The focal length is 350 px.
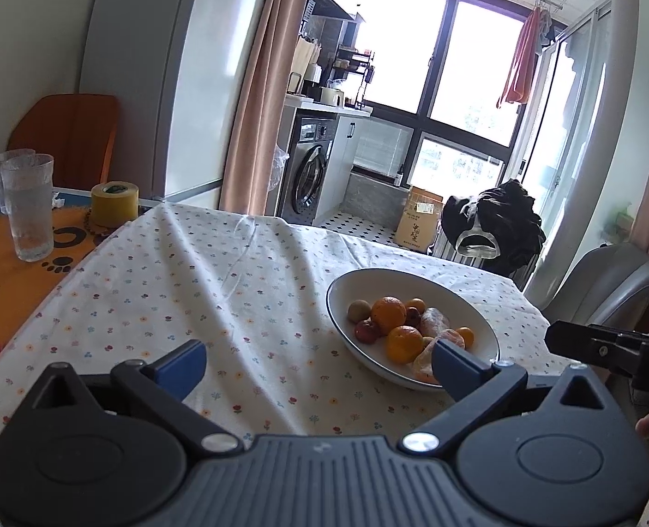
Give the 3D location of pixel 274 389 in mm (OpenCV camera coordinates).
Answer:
(-43, 108, 278)

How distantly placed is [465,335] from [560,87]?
2213 mm

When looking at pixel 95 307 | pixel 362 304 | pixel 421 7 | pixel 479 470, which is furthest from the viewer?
pixel 421 7

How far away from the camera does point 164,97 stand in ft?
2.72

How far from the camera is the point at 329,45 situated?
8.243ft

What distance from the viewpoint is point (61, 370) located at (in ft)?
0.24

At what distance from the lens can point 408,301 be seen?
0.43 metres

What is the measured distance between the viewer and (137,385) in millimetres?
76

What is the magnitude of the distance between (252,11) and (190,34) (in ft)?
1.07

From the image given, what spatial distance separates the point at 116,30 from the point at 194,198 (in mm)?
684

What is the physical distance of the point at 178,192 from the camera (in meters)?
1.03

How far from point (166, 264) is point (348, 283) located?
226mm

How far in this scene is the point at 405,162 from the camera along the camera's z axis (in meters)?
2.82

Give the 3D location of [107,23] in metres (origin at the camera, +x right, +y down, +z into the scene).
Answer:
(-0.740, -0.823, 0.777)

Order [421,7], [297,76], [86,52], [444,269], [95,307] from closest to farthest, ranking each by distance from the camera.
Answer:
[95,307] → [444,269] → [86,52] → [297,76] → [421,7]

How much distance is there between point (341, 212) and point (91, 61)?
2.38m

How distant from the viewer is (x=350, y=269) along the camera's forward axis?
513 millimetres

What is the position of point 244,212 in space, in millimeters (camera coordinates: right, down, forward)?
(-320, -205, 1348)

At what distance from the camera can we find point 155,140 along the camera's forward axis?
88.5 centimetres

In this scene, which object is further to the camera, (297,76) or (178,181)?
(297,76)

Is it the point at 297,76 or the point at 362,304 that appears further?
the point at 297,76

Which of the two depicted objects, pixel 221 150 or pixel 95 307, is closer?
pixel 95 307

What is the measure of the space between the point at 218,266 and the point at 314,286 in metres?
0.13
